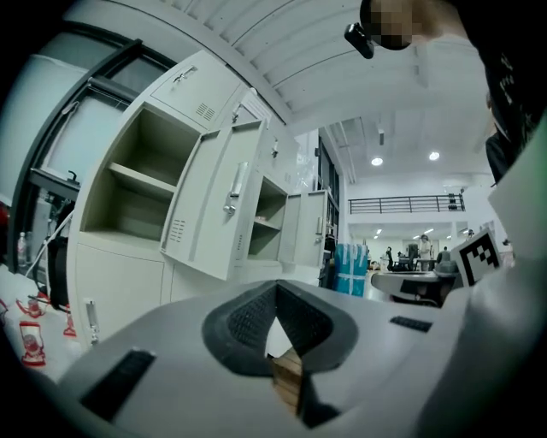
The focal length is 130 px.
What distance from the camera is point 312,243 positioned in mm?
641

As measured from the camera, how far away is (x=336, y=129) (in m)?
3.553

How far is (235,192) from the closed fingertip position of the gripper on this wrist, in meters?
0.214

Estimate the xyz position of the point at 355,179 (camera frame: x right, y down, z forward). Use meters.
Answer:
(4.036, -1.886, 5.594)

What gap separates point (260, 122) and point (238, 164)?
14.7 cm

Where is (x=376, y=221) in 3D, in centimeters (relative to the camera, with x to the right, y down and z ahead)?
(457.4, 16.9, 486.8)

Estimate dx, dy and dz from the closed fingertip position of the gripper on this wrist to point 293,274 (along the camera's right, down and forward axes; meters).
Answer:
(0.110, 0.291, 0.627)

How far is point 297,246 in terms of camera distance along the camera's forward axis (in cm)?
68.5

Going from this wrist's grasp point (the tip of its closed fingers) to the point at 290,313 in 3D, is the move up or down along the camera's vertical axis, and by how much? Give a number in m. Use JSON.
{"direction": "down", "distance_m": 0.020}

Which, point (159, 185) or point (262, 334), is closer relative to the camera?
point (262, 334)

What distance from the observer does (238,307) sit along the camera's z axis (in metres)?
0.065

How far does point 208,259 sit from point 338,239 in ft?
17.692

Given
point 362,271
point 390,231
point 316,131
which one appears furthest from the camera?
point 390,231

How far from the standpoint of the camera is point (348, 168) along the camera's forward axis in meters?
5.171

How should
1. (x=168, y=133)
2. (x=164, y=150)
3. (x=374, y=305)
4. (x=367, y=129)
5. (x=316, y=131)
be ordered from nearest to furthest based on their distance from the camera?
(x=374, y=305), (x=168, y=133), (x=164, y=150), (x=316, y=131), (x=367, y=129)

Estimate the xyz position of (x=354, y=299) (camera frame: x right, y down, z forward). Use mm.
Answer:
(52, 54, 68)

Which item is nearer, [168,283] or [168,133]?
[168,283]

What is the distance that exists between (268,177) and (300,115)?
151.2 centimetres

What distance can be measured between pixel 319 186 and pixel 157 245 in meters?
3.399

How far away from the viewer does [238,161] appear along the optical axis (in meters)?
0.306

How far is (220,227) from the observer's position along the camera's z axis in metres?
0.267

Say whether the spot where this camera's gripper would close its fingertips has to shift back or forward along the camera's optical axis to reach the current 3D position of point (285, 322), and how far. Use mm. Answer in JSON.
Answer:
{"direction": "back", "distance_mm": 22}

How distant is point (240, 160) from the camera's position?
0.305 m

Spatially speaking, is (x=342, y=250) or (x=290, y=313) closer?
(x=290, y=313)

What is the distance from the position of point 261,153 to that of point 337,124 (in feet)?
14.249

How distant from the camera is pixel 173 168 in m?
0.604

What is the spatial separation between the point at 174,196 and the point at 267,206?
0.682 m
